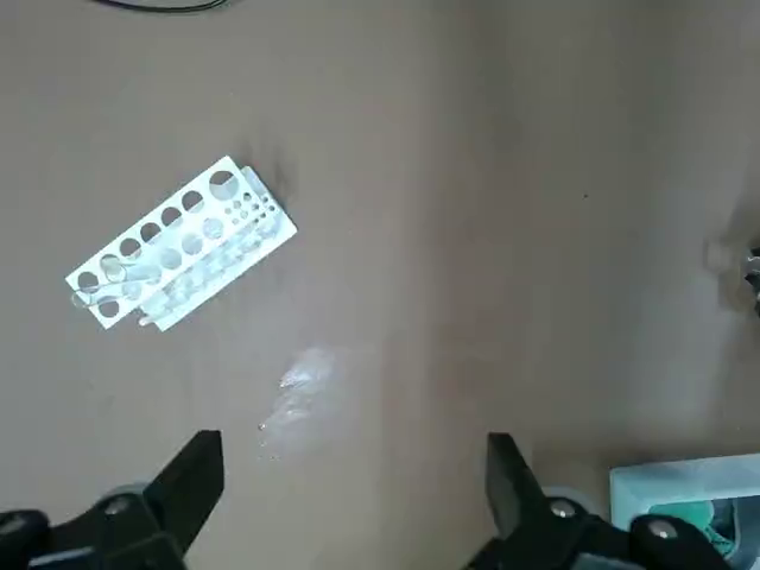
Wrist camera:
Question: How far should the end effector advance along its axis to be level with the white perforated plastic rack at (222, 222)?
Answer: Approximately 33.5 centimeters.

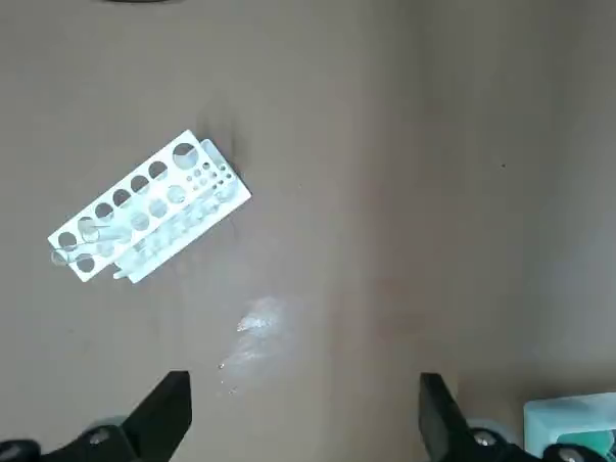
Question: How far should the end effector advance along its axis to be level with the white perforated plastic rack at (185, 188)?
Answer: Approximately 32.6 centimeters.

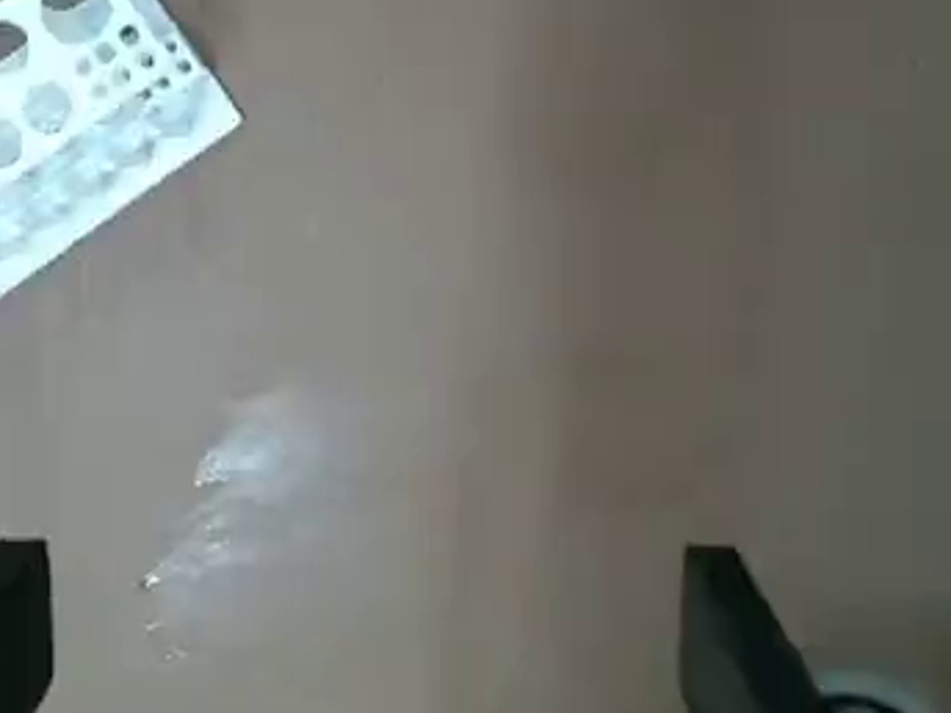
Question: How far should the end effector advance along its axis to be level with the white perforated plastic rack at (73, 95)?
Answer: Approximately 33.8 centimeters.

